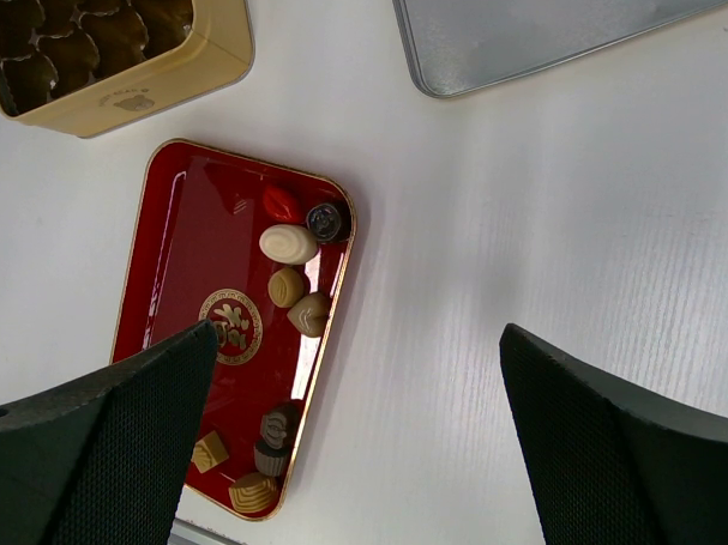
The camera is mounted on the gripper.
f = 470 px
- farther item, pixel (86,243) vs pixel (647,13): pixel (86,243)
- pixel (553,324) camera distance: 26.2cm
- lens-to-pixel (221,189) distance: 33.2cm
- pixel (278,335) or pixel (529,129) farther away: pixel (278,335)
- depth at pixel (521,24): 25.7cm
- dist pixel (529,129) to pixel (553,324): 10.9cm
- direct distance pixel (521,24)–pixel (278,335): 24.0cm
